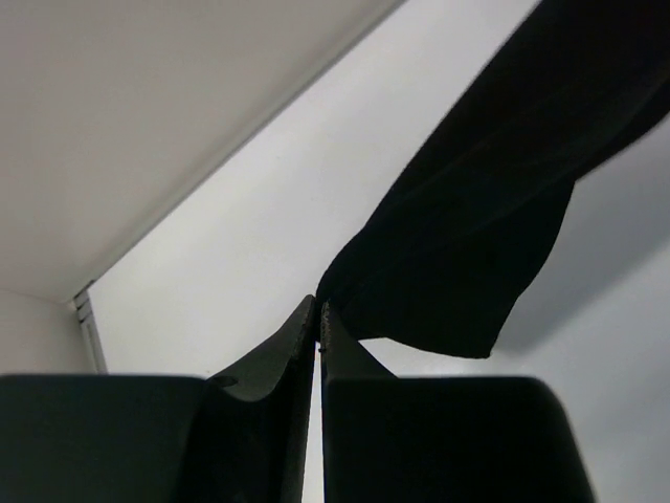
[request] Looking at this photo, what's the depth of pixel <65, 206>?
[reply] About 23.0 inches.
[request] Which has more distance from the camera: pixel <20, 414> or pixel <330, 74>?
[reply] Pixel <330, 74>.
[request] Say the depth of pixel <337, 176>.
[reply] About 21.8 inches.
[request] How far are pixel <65, 206> and pixel <337, 176> from each other?
[reply] About 15.5 inches.
[request] Can you estimate how far pixel <483, 41> is from pixel <20, 414>?
[reply] About 24.5 inches.
[request] how far is it pixel <154, 361> to pixel <307, 26>
[reply] About 20.5 inches.
